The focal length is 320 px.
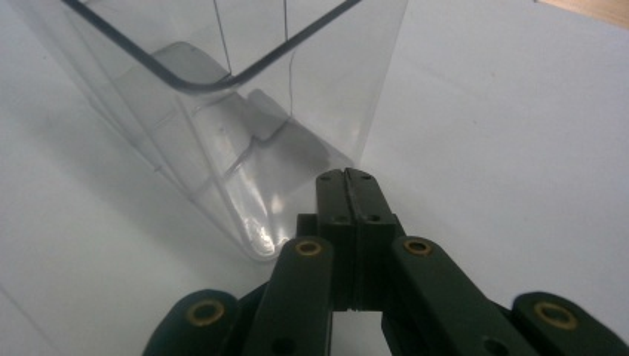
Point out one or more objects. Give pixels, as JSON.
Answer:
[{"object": "clear organizer", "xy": [223, 95]}]

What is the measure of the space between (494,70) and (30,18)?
0.258 m

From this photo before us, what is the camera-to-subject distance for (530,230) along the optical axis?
131mm

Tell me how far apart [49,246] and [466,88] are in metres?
0.201

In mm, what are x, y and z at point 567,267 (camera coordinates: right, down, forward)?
(98, 35, 123)

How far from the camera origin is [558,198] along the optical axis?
138mm

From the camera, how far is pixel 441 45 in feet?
0.616

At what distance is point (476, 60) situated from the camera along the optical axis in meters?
0.182

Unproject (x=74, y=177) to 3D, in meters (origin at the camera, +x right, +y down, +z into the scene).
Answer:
(-0.101, 0.000, 0.136)

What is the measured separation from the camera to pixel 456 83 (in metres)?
0.172

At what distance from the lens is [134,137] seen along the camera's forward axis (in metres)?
0.136

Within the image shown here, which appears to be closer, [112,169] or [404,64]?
[112,169]

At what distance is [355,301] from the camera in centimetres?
7.6

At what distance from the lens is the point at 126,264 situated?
0.118m

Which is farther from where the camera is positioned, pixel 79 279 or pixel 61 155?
pixel 61 155

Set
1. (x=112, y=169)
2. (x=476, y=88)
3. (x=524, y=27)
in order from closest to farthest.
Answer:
(x=112, y=169) < (x=476, y=88) < (x=524, y=27)

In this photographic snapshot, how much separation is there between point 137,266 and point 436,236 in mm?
115

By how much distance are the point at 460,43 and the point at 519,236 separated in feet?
0.389
